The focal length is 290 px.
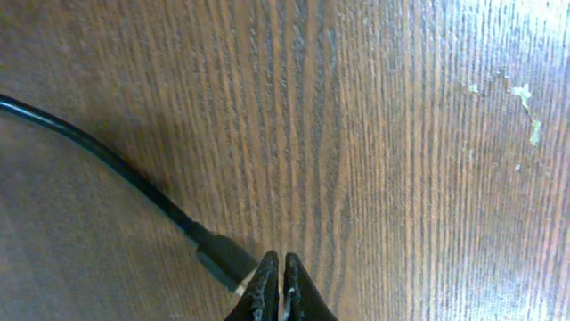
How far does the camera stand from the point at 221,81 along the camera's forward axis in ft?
0.343

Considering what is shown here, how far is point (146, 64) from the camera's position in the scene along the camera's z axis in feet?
0.346

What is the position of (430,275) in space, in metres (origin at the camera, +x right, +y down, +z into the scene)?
(0.061, 0.047, 0.117)

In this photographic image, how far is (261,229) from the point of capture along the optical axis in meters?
0.119

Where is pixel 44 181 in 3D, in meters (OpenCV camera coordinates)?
(-0.103, 0.009, 0.124)

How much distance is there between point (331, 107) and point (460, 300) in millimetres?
97

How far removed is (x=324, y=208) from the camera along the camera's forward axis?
11.4cm

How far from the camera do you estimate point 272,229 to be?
11.9cm

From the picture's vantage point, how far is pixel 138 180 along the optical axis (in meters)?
0.116

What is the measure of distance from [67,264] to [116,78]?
9.3 cm

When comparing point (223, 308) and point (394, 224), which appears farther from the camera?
point (223, 308)

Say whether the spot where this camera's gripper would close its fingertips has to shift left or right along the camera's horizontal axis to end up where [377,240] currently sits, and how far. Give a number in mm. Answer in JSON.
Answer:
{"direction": "right", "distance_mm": 38}

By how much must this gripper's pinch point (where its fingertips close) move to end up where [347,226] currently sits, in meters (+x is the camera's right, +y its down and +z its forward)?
(0.026, -0.008, 0.020)

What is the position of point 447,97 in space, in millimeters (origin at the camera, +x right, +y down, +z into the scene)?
(56, -21, 98)

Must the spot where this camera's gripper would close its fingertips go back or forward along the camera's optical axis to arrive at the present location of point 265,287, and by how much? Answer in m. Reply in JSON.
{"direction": "back", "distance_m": 0.027}

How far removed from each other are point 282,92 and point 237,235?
6.2cm

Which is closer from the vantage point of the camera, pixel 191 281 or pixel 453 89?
pixel 453 89

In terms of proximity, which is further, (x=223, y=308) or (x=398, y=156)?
(x=223, y=308)

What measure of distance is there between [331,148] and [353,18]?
44 millimetres

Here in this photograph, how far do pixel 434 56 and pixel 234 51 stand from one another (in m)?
0.067

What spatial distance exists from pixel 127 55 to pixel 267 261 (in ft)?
0.290

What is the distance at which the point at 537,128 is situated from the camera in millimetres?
97

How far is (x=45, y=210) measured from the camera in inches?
5.04

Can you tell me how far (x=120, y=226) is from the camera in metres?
0.126

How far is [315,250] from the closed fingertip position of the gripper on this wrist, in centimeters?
2.8
